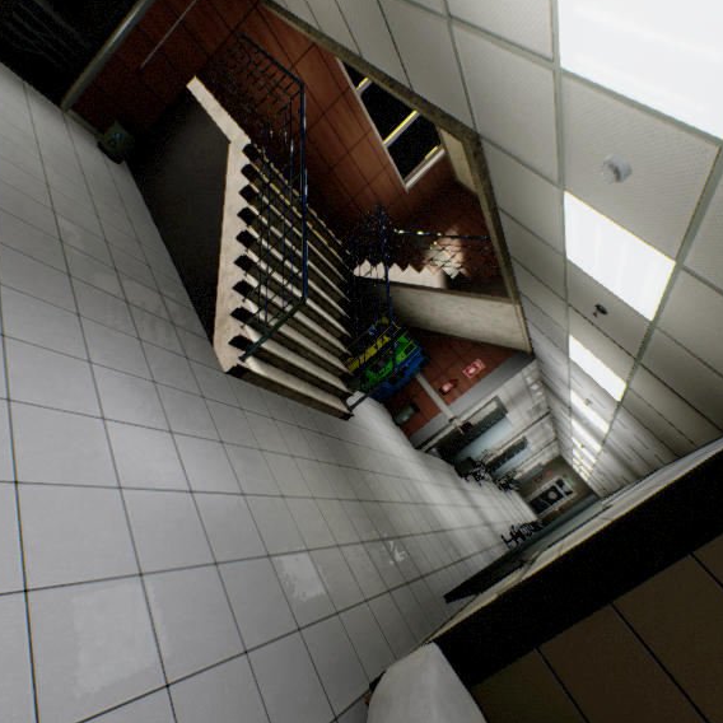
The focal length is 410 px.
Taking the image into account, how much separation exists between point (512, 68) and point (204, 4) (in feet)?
18.7

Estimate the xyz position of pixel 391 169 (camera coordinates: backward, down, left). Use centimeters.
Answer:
(-979, -447, -68)

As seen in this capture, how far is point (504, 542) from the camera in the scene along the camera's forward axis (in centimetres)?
1008

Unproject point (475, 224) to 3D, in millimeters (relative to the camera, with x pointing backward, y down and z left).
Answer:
(-10434, -3392, -2824)

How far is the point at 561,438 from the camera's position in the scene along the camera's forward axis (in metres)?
16.4

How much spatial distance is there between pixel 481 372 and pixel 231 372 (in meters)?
6.36

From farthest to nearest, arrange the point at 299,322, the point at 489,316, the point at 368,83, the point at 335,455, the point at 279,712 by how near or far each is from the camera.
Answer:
the point at 368,83 > the point at 489,316 > the point at 299,322 > the point at 335,455 > the point at 279,712

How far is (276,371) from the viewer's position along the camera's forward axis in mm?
4990

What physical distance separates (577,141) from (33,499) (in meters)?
3.59

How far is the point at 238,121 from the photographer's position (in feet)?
24.0

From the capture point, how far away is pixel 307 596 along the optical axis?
2.80 metres

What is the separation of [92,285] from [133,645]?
283cm

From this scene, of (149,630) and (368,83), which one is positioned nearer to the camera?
(149,630)

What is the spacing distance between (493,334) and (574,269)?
14.6 ft

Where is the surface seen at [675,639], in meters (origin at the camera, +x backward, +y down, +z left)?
(-2.14, 1.47, -1.65)

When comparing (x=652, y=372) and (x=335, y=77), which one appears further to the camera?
(x=335, y=77)

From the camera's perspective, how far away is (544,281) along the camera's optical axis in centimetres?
504

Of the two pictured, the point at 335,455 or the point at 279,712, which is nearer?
the point at 279,712

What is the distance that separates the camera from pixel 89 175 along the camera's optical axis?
5068mm

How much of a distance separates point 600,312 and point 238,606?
4.12 m

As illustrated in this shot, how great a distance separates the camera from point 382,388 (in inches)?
364

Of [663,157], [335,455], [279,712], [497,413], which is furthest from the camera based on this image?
[497,413]

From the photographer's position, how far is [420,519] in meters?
6.03
